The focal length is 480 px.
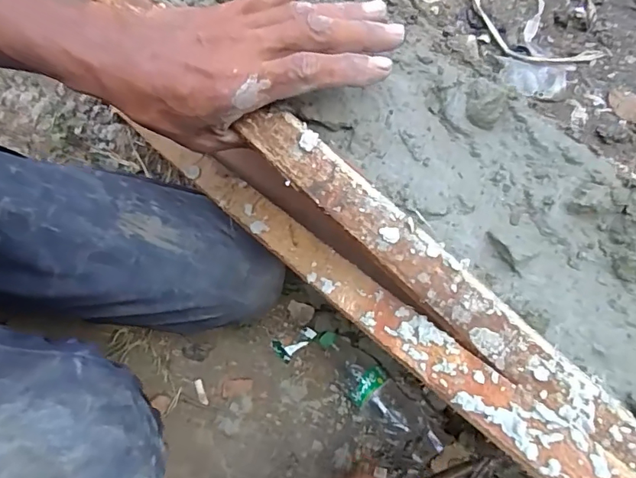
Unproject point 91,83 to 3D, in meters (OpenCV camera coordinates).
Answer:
(-0.145, -0.099, 0.315)

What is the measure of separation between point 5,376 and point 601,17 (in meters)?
0.78

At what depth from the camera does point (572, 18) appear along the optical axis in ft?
2.19

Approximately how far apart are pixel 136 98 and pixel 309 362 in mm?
411

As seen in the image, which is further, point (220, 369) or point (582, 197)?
point (220, 369)

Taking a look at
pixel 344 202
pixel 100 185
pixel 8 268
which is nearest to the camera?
pixel 344 202

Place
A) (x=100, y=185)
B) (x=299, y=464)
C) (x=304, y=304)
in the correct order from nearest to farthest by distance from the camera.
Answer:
(x=100, y=185) → (x=299, y=464) → (x=304, y=304)

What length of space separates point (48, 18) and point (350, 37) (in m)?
0.19

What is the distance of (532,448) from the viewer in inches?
9.40

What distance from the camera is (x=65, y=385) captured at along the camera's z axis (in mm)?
240

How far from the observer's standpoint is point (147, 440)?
0.853 feet

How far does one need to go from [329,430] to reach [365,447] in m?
0.05

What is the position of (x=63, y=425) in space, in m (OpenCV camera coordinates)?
(-0.117, 0.086, 0.227)

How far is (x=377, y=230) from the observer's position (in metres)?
0.30

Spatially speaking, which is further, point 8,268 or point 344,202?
point 8,268

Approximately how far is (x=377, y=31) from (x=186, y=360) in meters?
0.46

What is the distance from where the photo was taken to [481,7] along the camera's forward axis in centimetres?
64.7

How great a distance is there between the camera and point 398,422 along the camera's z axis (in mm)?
579

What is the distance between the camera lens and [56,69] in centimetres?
31.3

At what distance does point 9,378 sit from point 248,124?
0.20 meters

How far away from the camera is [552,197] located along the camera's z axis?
0.33 meters

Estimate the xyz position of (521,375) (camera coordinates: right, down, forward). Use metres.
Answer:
(0.115, 0.077, 0.271)

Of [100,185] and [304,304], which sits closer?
[100,185]
